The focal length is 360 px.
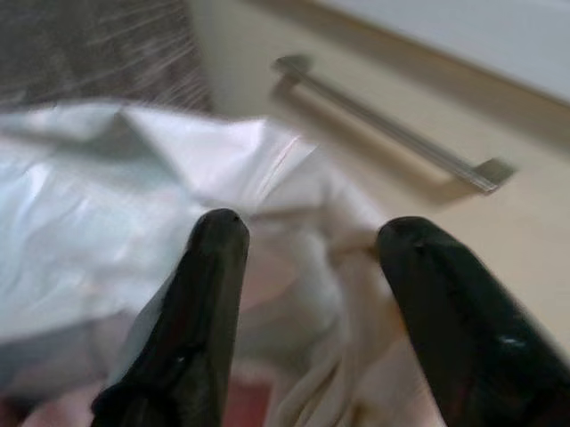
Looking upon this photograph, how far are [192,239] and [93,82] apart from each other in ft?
1.049

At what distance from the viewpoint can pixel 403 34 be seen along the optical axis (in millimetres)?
233

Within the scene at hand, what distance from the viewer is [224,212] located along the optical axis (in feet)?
0.332

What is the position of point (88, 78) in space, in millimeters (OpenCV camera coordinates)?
(-179, -120, 328)

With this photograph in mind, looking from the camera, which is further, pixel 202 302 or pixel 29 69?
pixel 29 69

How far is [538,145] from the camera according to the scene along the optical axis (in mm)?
204

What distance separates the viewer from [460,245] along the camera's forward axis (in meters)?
0.079

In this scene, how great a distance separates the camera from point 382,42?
25.0cm

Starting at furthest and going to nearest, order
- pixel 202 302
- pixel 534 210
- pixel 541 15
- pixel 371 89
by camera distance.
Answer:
1. pixel 371 89
2. pixel 534 210
3. pixel 541 15
4. pixel 202 302

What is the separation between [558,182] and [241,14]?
0.309 m

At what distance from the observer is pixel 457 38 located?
0.203m

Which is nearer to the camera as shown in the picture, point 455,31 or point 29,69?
point 455,31

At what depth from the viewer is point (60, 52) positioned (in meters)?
0.308

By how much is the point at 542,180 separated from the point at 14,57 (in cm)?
39.4

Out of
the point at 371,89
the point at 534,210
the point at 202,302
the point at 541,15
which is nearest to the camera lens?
the point at 202,302

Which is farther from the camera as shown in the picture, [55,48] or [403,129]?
[55,48]

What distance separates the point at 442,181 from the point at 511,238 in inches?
2.29

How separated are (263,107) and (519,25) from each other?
0.831ft

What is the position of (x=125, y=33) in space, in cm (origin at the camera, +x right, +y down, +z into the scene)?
(-14.7, -16.3, 33.1)

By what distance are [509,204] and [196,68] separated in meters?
0.317

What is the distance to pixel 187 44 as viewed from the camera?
0.366m

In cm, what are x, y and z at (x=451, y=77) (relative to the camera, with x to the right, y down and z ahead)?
(10.4, -8.3, 22.5)

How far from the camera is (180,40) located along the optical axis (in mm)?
361
